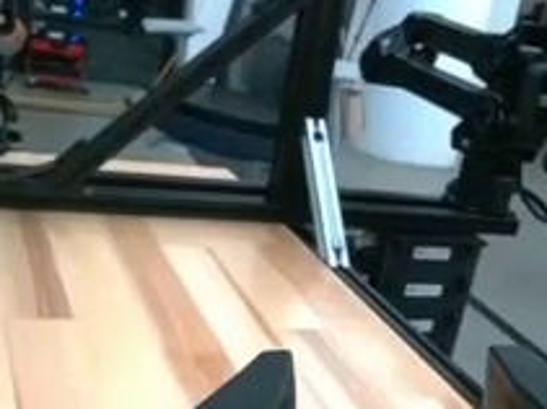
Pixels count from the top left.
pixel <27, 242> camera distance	66 cm
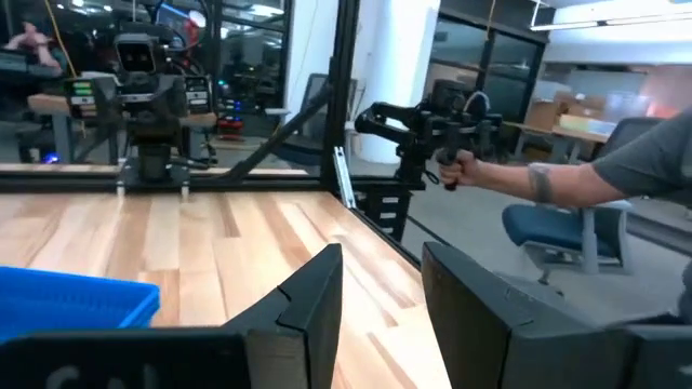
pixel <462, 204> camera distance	349 cm
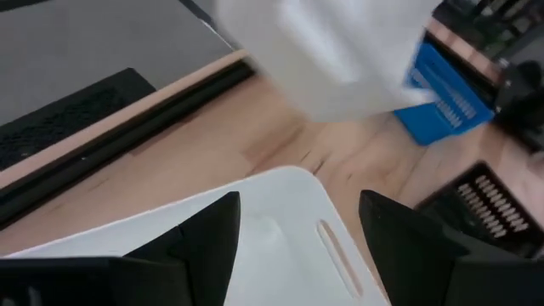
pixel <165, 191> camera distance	26 cm
